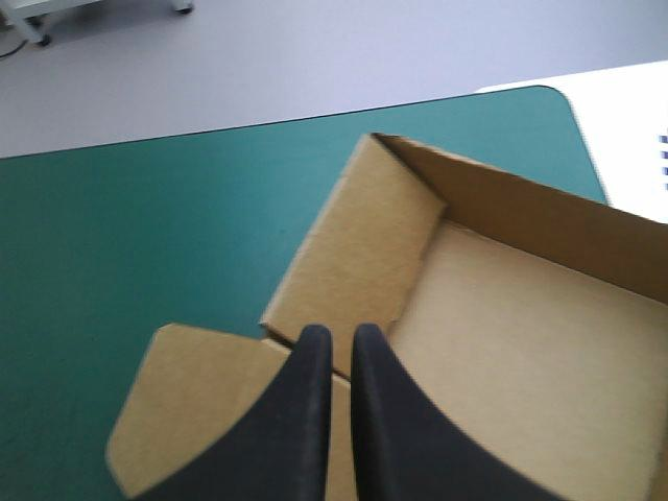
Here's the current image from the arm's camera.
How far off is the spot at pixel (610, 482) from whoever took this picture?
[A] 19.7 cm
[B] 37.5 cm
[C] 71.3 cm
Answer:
B
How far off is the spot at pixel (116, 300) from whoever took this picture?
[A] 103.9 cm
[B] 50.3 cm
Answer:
B
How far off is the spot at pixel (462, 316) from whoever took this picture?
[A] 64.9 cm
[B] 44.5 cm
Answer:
B
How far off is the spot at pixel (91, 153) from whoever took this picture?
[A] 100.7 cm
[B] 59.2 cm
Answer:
B
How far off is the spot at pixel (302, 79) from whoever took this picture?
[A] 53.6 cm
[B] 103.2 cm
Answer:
B
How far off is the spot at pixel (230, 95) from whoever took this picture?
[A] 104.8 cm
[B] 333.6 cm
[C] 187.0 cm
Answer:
A
